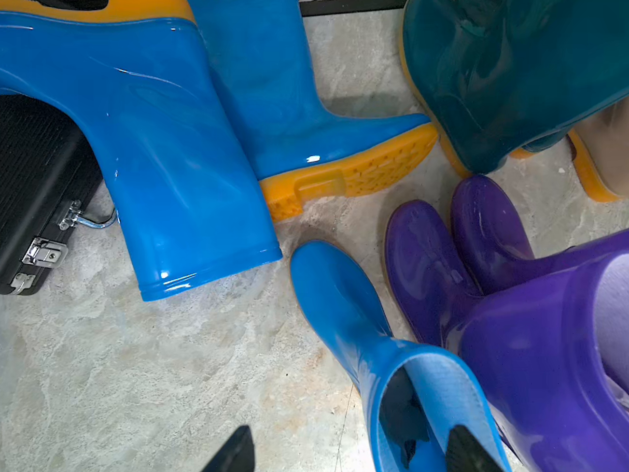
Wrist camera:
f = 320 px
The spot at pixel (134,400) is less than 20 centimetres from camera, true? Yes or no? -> no
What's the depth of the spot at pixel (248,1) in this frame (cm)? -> 44.2 centimetres
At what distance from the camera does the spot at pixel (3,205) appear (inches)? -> 14.6 inches
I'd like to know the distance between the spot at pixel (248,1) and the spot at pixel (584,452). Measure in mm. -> 528 millimetres
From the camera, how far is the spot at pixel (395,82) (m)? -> 0.444 metres
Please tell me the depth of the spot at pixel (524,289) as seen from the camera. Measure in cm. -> 18.6 centimetres
